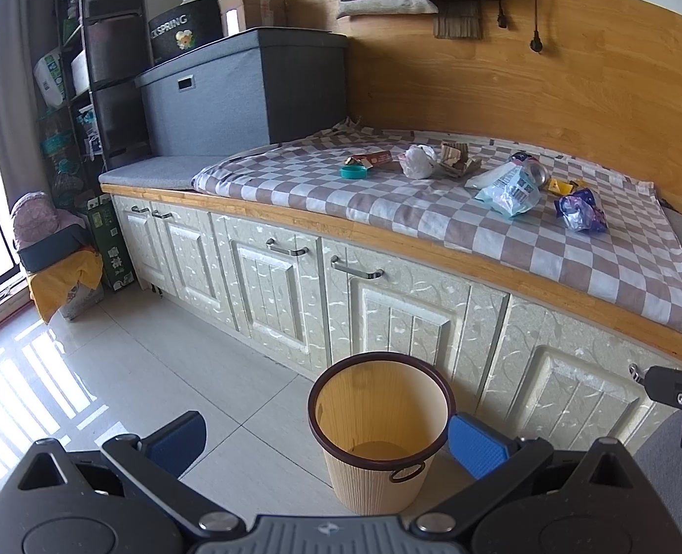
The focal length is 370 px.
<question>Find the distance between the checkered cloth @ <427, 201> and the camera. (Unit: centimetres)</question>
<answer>54.3</answer>
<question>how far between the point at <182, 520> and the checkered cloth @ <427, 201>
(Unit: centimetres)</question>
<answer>54.0</answer>
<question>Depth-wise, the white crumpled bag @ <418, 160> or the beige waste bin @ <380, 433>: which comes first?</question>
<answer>white crumpled bag</answer>
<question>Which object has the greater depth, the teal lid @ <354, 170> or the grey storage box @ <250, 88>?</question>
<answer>grey storage box</answer>
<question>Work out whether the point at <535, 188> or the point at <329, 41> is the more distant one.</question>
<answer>point at <329, 41></answer>
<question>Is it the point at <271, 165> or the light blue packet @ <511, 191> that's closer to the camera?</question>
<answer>light blue packet @ <511, 191></answer>
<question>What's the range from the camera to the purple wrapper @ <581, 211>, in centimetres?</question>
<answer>44.2</answer>
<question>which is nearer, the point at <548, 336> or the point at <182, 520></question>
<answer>point at <182, 520></answer>
